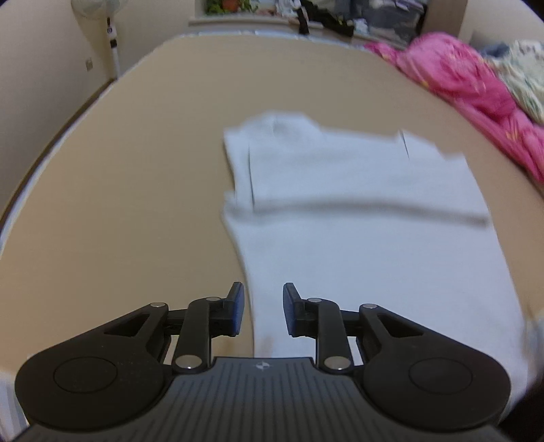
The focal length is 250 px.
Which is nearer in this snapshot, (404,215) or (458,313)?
(458,313)

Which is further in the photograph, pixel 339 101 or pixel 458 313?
pixel 339 101

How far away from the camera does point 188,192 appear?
31.8 cm

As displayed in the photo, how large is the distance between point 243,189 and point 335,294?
0.17 metres

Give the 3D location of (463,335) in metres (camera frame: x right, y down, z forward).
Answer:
(0.240, 0.133, 0.220)

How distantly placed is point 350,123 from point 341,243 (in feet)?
1.06

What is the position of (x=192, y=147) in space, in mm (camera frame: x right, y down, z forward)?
(-120, -126, 379)

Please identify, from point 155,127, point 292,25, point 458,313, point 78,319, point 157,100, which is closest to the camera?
point 78,319

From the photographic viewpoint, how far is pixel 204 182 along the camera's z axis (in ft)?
1.09

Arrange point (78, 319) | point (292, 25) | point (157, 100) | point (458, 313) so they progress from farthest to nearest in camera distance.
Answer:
point (292, 25) > point (157, 100) > point (458, 313) > point (78, 319)

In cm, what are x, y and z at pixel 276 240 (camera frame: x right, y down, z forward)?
(1.0, 1.5, 28.1)

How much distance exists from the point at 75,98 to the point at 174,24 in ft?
3.01

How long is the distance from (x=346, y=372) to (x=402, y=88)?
104.9 cm

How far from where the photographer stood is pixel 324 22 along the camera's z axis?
146.5cm

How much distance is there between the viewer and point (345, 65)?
819 mm

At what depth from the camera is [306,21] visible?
56.76 inches

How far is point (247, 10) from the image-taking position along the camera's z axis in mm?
1587

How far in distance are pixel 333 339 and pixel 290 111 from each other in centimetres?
50.0

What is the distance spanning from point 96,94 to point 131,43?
19.38 inches

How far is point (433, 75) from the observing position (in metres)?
0.82

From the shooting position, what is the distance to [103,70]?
4.670 ft

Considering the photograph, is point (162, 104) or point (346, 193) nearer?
point (346, 193)

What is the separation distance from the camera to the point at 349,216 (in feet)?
1.02
